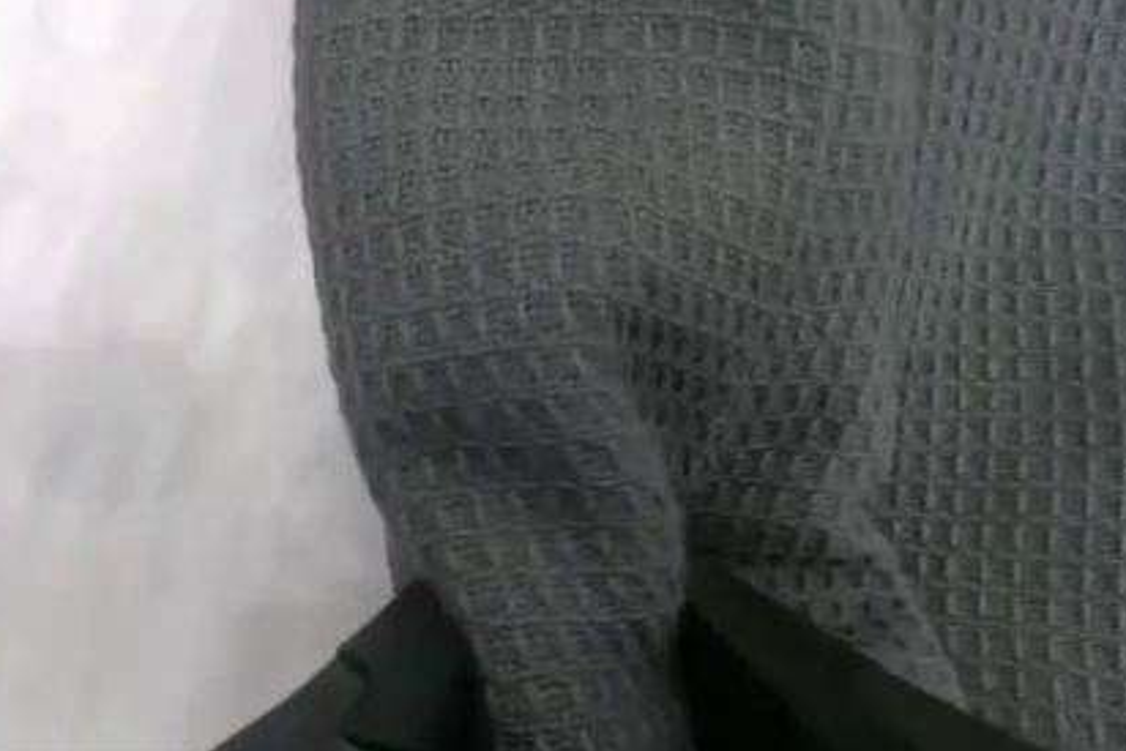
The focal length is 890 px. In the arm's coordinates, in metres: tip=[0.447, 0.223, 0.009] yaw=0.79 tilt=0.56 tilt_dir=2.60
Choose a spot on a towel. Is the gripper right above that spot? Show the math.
Towel: pixel (558, 558)
Where the gripper would land: (575, 574)
Gap right in the picture: about -0.001 m
Gap up in the picture: about 0.001 m
Picture right, in the arm's axes = (cos(yaw), sin(yaw)) = (cos(0.79), sin(0.79)) = (0.704, 0.710)
Picture up, in the arm's axes = (-sin(yaw), cos(yaw)) = (-0.710, 0.704)
Move = gap right * picture right + gap up * picture up = -0.001 * (0.704, 0.710) + 0.001 * (-0.710, 0.704) = (-0.001, 0.000) m
Target = tip + move = (0.447, 0.223) + (-0.001, 0.000) = (0.446, 0.223) m
Length of the move = sqrt((-0.001)^2 + 0.000^2) = 0.001 m
Lined up (within 0.02 m)? 0.001 < 0.02, so yes
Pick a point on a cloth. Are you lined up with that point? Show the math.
Cloth: pixel (558, 654)
Where the gripper would land: (575, 574)
Gap right in the picture: about -0.001 m
Gap up in the picture: about -0.008 m
Picture right, in the arm's axes = (cos(yaw), sin(yaw)) = (cos(0.79), sin(0.79)) = (0.704, 0.710)
Picture up, in the arm's axes = (-sin(yaw), cos(yaw)) = (-0.710, 0.704)
Move = gap right * picture right + gap up * picture up = -0.001 * (0.704, 0.710) + (-0.008) * (-0.710, 0.704) = (0.005, -0.006) m
Target = tip + move = (0.447, 0.223) + (0.005, -0.006) = (0.452, 0.217) m
Length of the move = sqrt(0.005^2 + (-0.006)^2) = 0.008 m
Lined up (within 0.02 m)? 0.008 < 0.02, so yes
